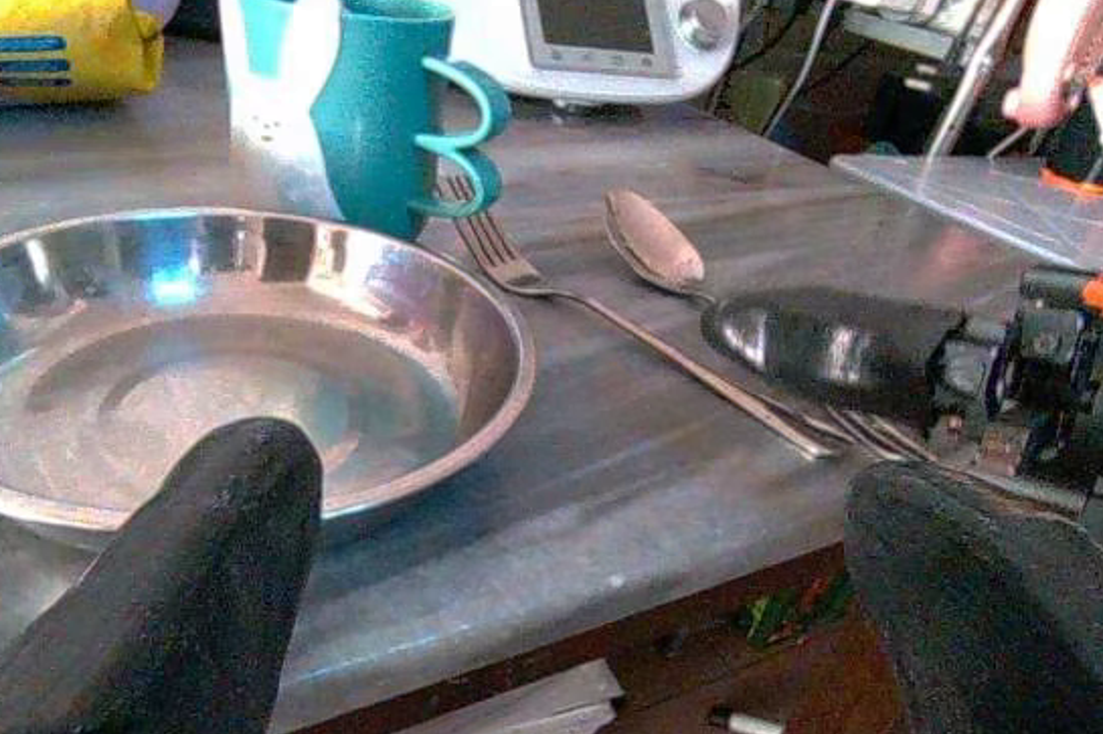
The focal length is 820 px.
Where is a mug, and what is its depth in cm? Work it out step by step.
Location: (332, 63)
Opposite edges: (229, 82), (498, 132)
Apparent size = sqrt((498 - 229)^2 + (132 - 82)^2) = 274 px
Real size: about 9.2 cm
Depth = focal length * real size / apparent size = 820 * 9.2 / 274 = 27.5 cm
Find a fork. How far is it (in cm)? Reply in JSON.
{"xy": [490, 245], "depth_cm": 34.5}
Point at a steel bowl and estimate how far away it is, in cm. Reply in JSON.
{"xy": [55, 364], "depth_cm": 21.9}
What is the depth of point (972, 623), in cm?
7.6
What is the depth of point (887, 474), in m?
0.093
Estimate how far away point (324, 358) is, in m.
0.249
